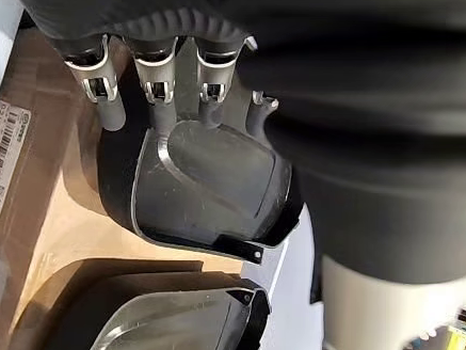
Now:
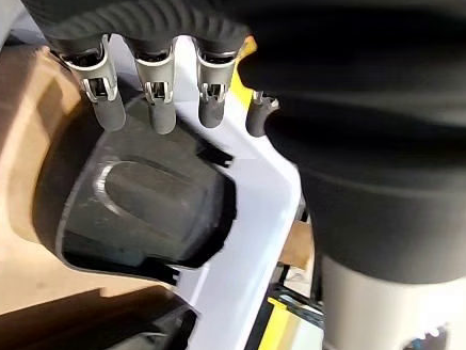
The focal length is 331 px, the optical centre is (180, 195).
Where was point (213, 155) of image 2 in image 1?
hidden
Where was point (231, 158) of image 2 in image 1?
hidden
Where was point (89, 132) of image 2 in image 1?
hidden
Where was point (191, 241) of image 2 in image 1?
[263, 217]
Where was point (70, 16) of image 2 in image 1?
on the gripper
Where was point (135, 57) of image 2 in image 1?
on the gripper
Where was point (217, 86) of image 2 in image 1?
on the gripper
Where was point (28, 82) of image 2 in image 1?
hidden
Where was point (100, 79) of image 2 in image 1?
on the gripper
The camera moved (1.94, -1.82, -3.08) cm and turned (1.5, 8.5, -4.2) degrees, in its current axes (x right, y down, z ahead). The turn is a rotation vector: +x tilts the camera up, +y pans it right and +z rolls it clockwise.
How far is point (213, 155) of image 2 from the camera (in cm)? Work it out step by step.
Match in image 1: hidden, so can't triangulate
Estimated depth ~ 34.7 cm
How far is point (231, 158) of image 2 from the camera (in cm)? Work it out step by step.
Match in image 1: hidden, so can't triangulate
Estimated depth ~ 35.2 cm
